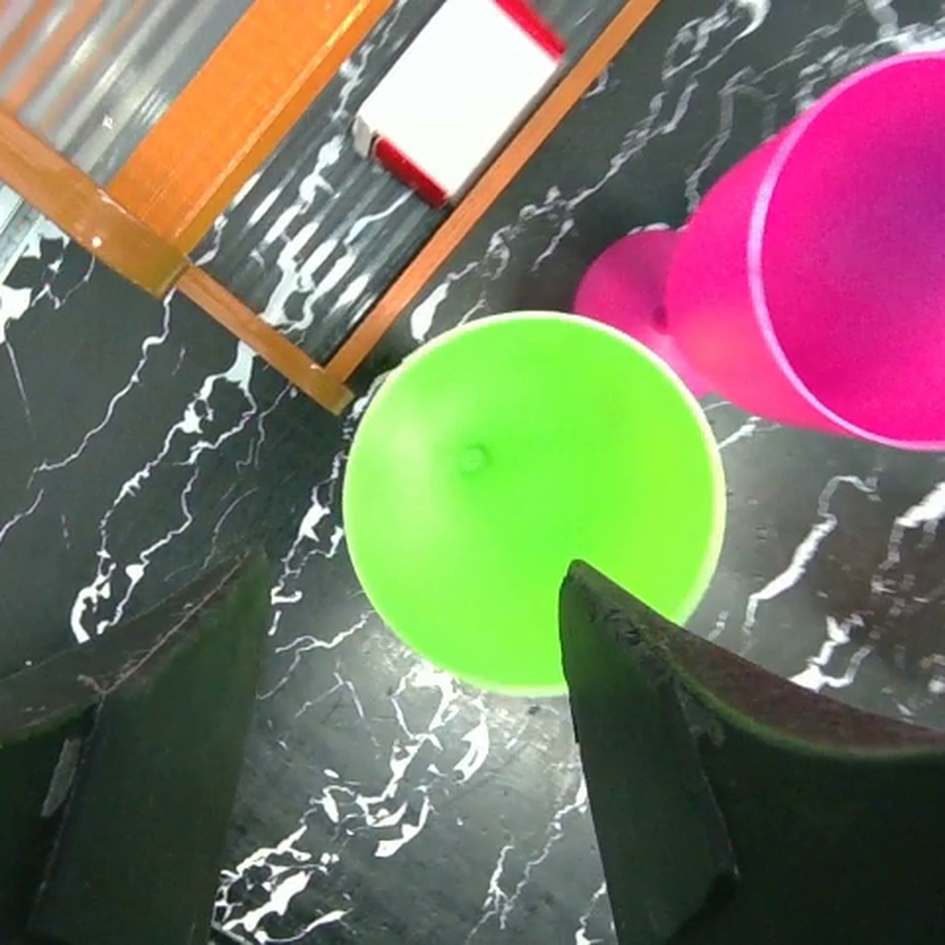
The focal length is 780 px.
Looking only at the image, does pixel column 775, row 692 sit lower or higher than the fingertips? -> Lower.
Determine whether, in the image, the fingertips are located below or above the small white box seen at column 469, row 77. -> Below.
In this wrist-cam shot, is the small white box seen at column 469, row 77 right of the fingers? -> Yes.
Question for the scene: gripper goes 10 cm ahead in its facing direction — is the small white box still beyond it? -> Yes.
